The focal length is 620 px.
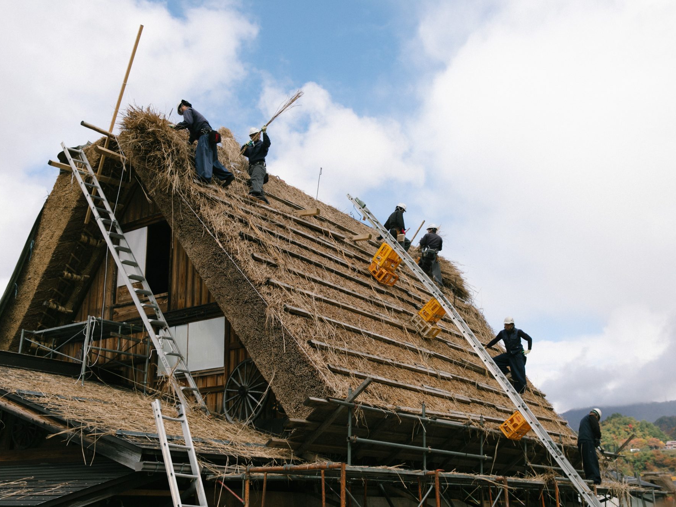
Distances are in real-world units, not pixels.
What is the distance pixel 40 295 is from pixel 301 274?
14.7 ft

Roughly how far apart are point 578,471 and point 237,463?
20.7 ft

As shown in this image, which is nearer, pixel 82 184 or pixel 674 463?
pixel 82 184

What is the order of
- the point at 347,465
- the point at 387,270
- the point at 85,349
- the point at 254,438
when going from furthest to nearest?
the point at 387,270
the point at 85,349
the point at 254,438
the point at 347,465

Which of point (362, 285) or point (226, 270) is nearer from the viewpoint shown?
point (226, 270)

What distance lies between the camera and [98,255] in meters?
9.42

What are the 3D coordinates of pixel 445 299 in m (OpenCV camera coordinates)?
(1.33, 0.57, 7.70)

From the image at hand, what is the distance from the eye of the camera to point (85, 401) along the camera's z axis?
6.11 m

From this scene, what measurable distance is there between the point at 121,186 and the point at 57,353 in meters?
2.55

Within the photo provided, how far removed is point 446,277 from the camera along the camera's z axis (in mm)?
12692

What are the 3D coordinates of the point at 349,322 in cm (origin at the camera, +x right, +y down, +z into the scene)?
(13, 78, 704)

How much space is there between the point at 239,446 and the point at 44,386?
235cm

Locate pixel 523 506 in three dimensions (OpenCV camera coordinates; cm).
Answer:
(249, 340, 840)

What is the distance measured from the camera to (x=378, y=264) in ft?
29.3

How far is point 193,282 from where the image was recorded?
8018mm

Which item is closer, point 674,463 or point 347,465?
point 347,465

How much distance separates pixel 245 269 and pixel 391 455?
2.52 m

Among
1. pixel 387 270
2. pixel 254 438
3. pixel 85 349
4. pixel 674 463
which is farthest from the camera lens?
pixel 674 463

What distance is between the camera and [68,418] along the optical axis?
5210mm

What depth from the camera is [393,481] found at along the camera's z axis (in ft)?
18.9

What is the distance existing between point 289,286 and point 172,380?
161cm

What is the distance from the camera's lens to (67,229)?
29.8ft

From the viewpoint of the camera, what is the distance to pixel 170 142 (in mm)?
7718
